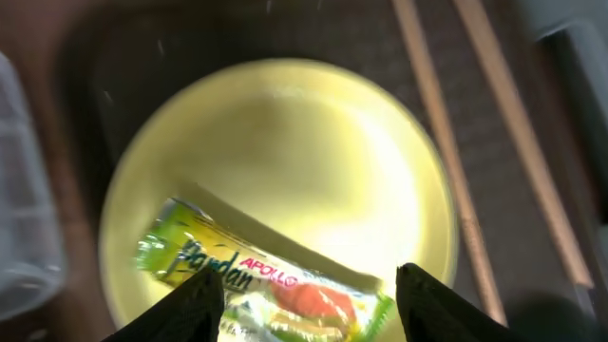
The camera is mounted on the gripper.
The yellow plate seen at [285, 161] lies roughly 94 mm from the fingertips.
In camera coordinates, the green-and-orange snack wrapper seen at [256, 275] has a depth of 162 mm.
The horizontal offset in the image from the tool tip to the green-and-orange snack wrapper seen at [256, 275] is 25 mm to the left.
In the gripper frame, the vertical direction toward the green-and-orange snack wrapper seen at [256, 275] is down.
